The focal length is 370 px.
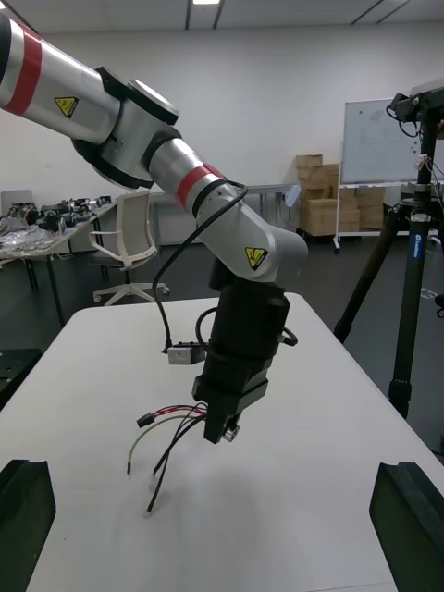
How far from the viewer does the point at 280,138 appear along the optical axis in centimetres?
457.3

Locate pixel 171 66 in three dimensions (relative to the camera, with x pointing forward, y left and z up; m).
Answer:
(4.255, 0.534, 2.729)

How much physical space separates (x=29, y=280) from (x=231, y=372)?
12.893 ft

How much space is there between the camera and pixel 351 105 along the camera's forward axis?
154.96 inches

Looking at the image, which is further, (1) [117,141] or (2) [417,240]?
(2) [417,240]

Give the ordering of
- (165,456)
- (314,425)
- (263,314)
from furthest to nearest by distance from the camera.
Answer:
(314,425)
(165,456)
(263,314)

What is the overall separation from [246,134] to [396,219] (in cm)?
396.8

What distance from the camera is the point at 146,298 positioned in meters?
3.106

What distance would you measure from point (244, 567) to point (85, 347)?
26.24 inches

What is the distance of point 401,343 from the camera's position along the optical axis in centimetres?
91.6

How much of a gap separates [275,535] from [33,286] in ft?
12.108

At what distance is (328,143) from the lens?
4636mm

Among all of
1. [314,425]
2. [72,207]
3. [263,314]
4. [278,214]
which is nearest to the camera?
[263,314]

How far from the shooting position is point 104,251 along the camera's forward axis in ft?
9.068

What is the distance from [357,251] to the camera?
171.93 inches

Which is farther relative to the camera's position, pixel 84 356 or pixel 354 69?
pixel 354 69

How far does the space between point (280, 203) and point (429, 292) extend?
2.423 meters

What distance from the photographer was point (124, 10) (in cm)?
371.6

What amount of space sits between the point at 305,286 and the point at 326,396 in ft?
9.222

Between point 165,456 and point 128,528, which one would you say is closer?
point 128,528

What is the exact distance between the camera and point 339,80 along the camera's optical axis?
14.524 ft

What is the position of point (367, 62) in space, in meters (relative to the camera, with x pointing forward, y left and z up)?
(4.387, -1.841, 2.866)

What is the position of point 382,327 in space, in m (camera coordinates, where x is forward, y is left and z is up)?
(2.527, -1.155, -0.216)
